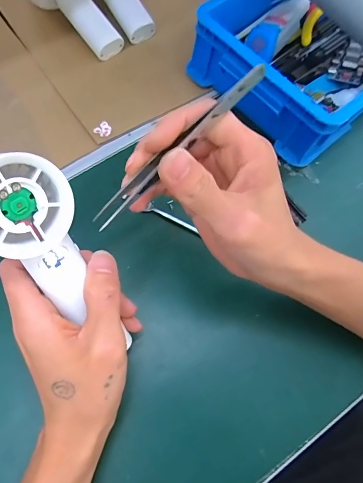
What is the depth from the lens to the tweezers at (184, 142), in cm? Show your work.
Opposite edges: (93, 222), (263, 64)
Actual size parallel to the image plane ≈ 13.4 cm
Size in pixels = √((263 − 93)² + (222 − 64)²) = 232 px
Focal length ≈ 370 px
Distance = focal length × actual size / size in pixels = 370 × 13.4 / 232 = 21.4 cm
